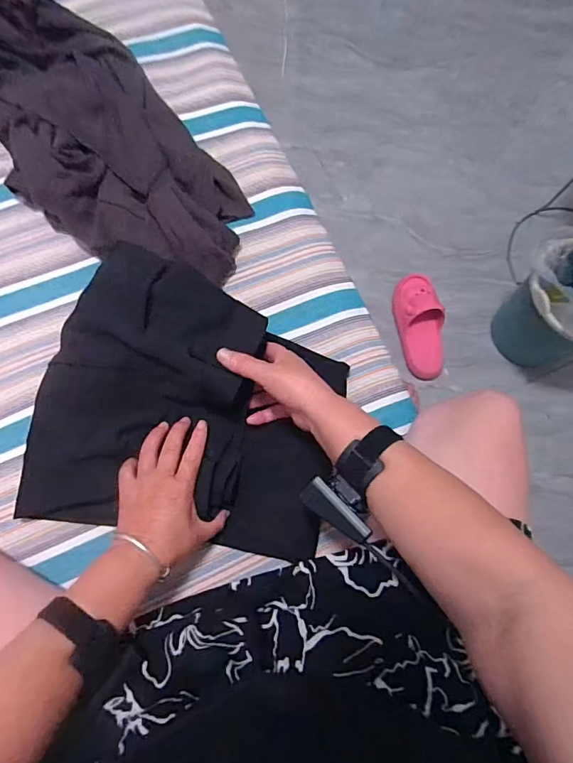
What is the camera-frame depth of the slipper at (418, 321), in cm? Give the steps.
Edges: (408, 275), (435, 379)
Physical span across the view ≈ 27.8 cm
Span in the image = √((435 - 408)² + (379 - 275)²) = 107 px
Focal length ≈ 430 px
Distance from the camera = focal length · physical span / span in the image = 430 · 27.8 / 107 = 111.7 cm
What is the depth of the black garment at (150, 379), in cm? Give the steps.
Edges: (34, 406), (330, 462)
Physical span across the view ≈ 32.8 cm
Span in the image = √((330 - 34)² + (462 - 406)²) = 301 px
Distance from the camera = focal length · physical span / span in the image = 430 · 32.8 / 301 = 46.9 cm
